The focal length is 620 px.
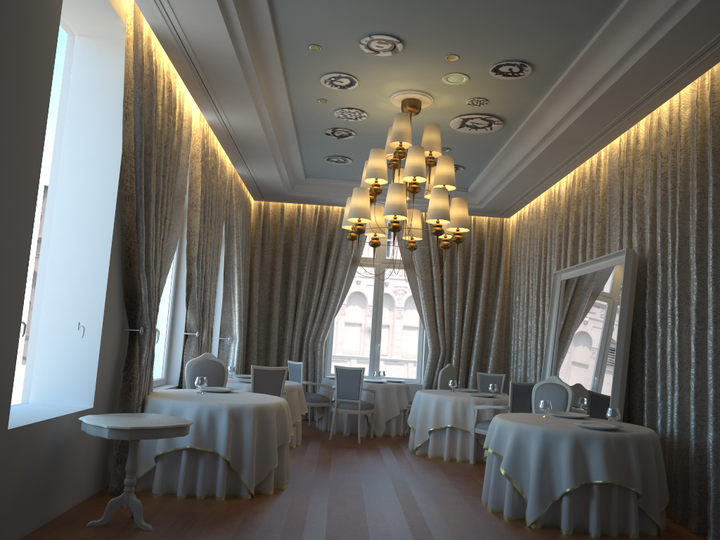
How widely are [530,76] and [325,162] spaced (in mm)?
4248

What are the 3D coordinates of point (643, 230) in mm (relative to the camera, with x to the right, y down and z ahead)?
(3133, -440, 6903)

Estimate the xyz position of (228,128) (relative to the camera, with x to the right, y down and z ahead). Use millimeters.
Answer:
(-1667, -1801, 7926)

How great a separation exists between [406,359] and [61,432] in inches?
567

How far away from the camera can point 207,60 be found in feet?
19.7

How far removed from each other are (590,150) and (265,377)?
196 inches

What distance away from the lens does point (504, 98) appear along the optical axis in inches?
279

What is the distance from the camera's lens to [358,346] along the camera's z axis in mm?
18564

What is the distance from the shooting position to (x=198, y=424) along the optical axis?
5546 millimetres

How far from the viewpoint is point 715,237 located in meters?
5.49

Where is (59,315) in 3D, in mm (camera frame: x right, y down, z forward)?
(-2583, 390, 5358)

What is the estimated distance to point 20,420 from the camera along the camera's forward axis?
431 centimetres

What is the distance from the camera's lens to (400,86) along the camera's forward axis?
6958 mm

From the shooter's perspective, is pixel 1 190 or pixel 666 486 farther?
pixel 666 486

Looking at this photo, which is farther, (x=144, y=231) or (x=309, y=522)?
(x=144, y=231)

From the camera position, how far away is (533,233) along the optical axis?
10.9m

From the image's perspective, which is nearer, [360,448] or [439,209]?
[439,209]

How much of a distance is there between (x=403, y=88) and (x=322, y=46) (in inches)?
49.3

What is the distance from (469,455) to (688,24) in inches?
222

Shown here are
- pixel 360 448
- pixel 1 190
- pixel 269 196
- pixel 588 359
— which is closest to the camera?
pixel 1 190

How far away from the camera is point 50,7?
411cm

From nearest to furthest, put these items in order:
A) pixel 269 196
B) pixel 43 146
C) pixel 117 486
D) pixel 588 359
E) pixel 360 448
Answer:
pixel 43 146 → pixel 117 486 → pixel 588 359 → pixel 360 448 → pixel 269 196

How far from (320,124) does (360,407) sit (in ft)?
13.6
